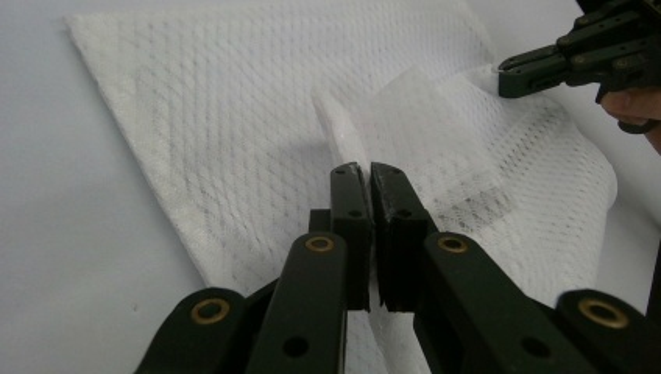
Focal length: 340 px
**Has the cloth at (234,117) got more than 8 centimeters of space between it and the camera? Yes or no?**
Yes

**I'm trying to figure out if the spot at pixel (130,309) or the spot at pixel (641,290) is closer to the camera. Which? Tell me briefly.**
The spot at pixel (130,309) is closest.

**Using depth, how far is the spot at pixel (641,290) from the spot at pixel (261,197)? Give it in cm. Tell me briefly.**
Approximately 35.3 centimeters.

**Depth estimate for the spot at pixel (261,197), please. Give it in cm. Tell me briefly.**
14.5 centimeters, roughly.

**distance from camera to the spot at pixel (166,31)? Give it in cm. Tell me briefly.**
That's 14.7 centimeters.

**How far would I have to move to get from the spot at pixel (130,309) to the cloth at (234,117) in a straight line? Give it in cm. Tell me briefly.**
Looks like 8.5 centimeters.

